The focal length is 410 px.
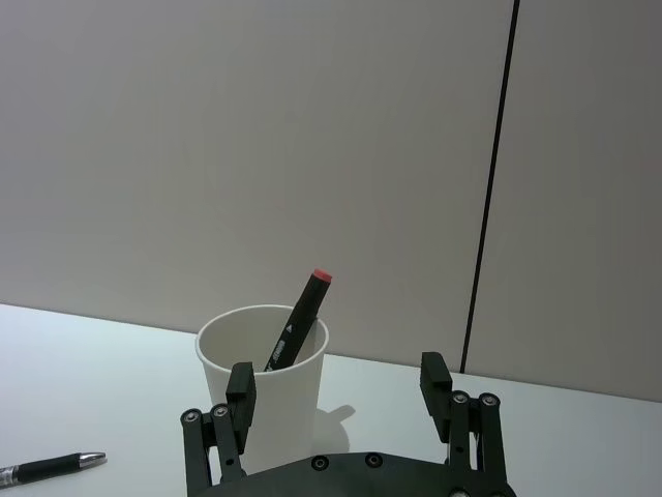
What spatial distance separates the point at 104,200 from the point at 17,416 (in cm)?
22.4

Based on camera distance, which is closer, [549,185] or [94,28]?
[549,185]

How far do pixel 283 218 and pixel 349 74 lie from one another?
0.490ft

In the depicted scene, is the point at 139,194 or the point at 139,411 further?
the point at 139,194

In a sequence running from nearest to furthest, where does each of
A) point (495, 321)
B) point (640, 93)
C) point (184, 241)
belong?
point (640, 93) < point (495, 321) < point (184, 241)

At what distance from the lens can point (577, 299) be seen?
1.229ft

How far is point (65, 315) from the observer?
501 mm

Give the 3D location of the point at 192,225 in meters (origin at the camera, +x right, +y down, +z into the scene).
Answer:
(-0.145, -0.025, 0.436)

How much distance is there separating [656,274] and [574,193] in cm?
10.3

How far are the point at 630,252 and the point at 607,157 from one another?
0.087 meters

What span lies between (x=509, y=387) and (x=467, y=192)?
0.204 m

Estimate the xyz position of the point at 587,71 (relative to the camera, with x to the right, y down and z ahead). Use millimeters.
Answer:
(196, -134, 306)

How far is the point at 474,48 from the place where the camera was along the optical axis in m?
0.319

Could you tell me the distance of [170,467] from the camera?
321 millimetres

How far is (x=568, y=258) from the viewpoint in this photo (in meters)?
0.362

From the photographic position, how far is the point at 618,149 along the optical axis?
321 millimetres

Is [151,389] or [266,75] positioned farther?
[151,389]

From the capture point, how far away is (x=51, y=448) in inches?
13.18

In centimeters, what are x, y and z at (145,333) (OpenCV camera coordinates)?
(-21.4, 10.0, 47.5)

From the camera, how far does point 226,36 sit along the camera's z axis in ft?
1.171

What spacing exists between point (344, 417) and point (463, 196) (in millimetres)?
228

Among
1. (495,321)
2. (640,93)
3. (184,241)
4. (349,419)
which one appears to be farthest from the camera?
(184,241)

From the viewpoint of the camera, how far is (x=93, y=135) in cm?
42.1
